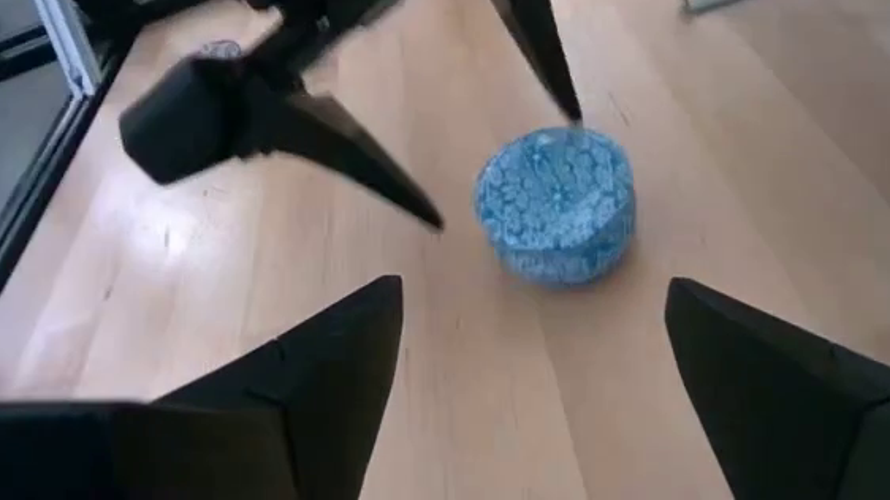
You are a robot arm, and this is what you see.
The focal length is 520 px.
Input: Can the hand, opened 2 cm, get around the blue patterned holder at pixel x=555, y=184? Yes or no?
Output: no
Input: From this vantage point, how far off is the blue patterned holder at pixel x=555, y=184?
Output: approximately 20 cm
